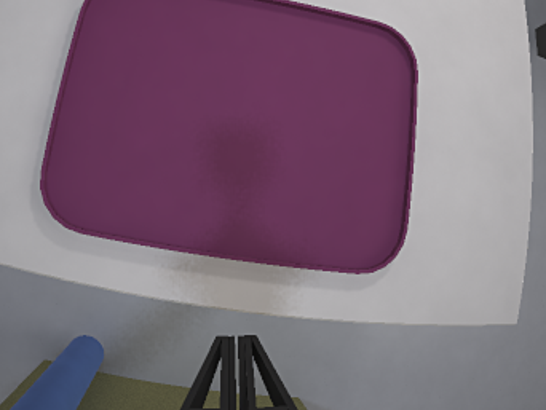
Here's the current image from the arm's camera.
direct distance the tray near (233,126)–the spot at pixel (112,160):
4.1in
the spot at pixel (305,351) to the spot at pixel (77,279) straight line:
34.4in
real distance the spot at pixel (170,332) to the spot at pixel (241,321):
7.0in
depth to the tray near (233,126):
14.6in
